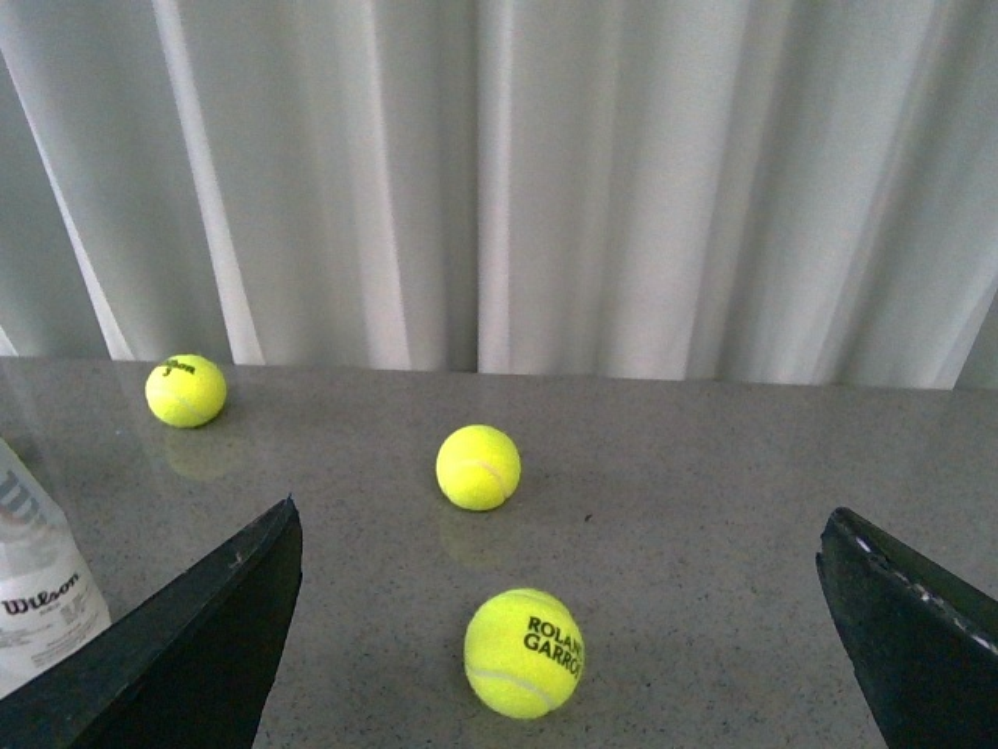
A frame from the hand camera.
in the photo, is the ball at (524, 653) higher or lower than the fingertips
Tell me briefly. In the photo, the ball at (524, 653) appears lower than the fingertips.
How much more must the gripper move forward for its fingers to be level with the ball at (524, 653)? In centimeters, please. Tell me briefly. The gripper's remaining advance to be level with the ball at (524, 653) is 13.6 centimeters.
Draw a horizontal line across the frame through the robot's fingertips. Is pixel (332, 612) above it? No.
